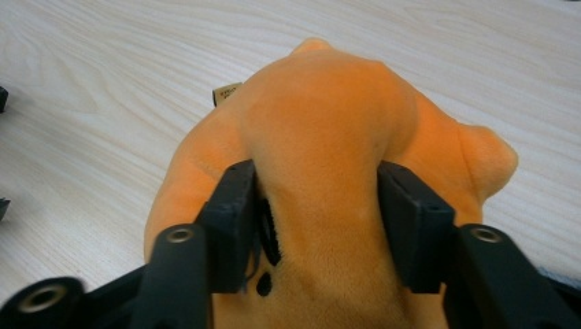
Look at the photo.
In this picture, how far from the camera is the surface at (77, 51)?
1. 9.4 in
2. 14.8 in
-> 1
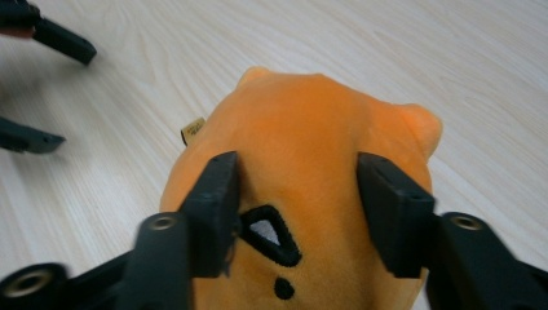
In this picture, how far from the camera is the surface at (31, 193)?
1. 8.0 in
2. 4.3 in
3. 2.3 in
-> 1
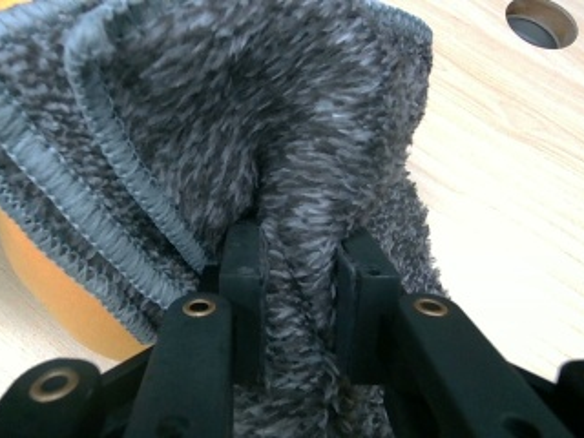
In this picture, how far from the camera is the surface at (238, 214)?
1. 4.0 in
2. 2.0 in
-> 1
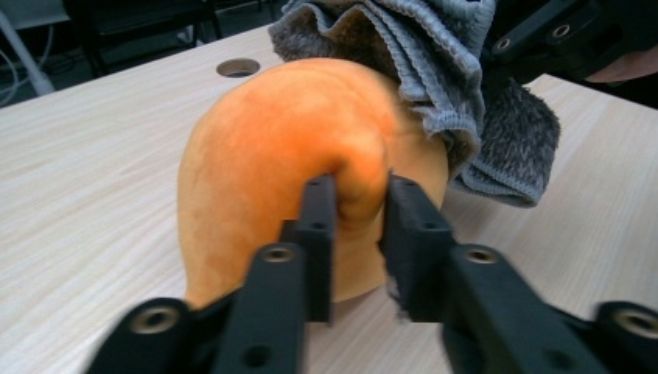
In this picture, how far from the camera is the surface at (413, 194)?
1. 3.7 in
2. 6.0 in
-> 1
